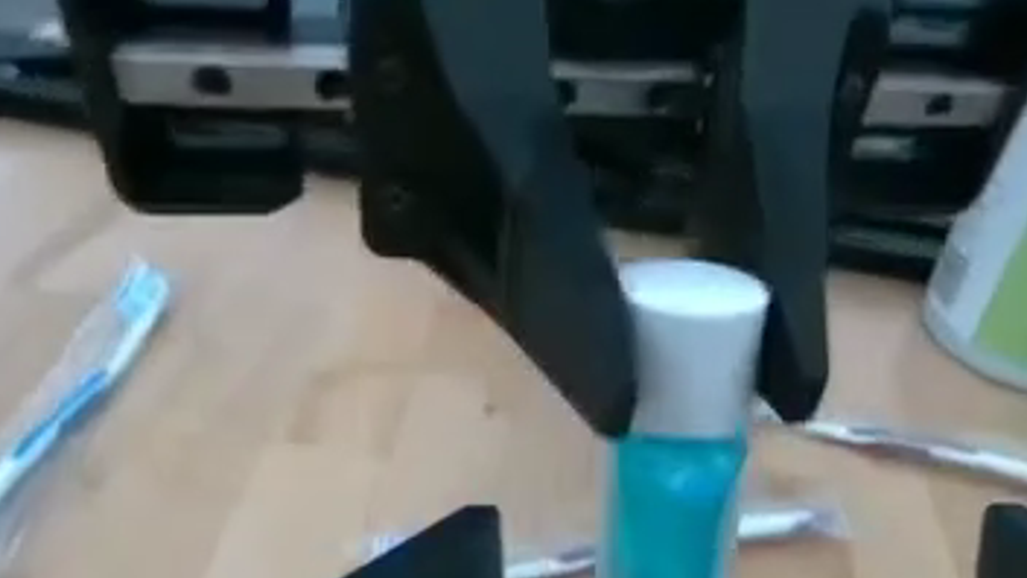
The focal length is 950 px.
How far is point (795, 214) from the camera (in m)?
0.145
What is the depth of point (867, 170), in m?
0.213
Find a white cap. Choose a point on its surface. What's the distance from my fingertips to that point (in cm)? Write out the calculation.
Where the fingertips would meet: pixel (737, 536), depth ≈ 11.0 cm
White cap: pixel (695, 302), depth ≈ 13.0 cm
Ahead = object depth - fingertip depth = 13.0 - 11.0 = 2.0 cm
Right of the fingertips ≈ -0.4 cm
Down from the fingertips ≈ -2.9 cm
Straight-line distance = sqrt(ahead^2 + right^2 + down^2) = sqrt(2.0^2 + (-0.4)^2 + (-2.9)^2) = 3.5 cm
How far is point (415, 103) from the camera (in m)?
0.158
